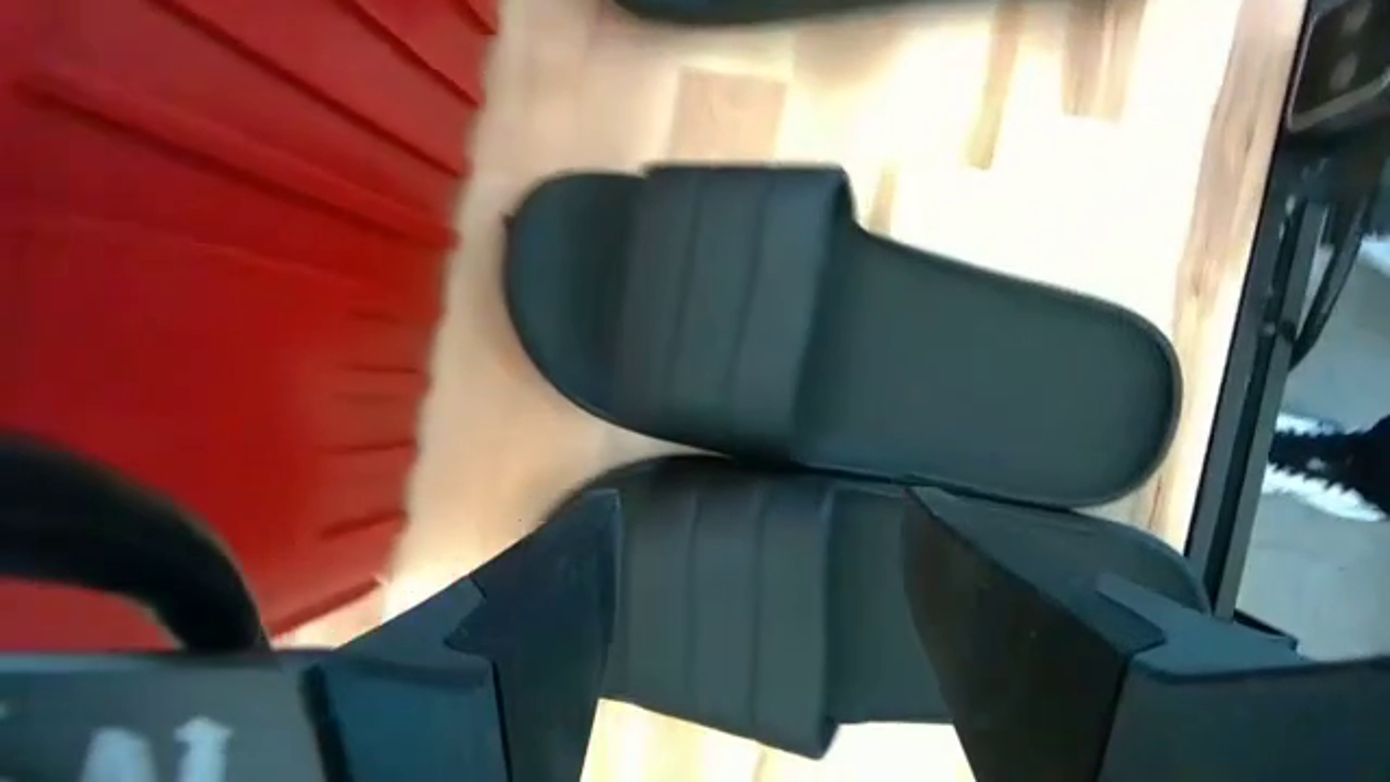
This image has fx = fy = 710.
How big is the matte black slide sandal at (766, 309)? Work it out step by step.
True size: about 26.3 cm
Edge pixels: (506, 269), (1178, 374)
Apparent size = sqrt((1178 - 506)^2 + (374 - 269)^2) = 680 px
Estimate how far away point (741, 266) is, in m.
0.24
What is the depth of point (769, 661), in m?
0.23
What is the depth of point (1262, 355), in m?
0.26
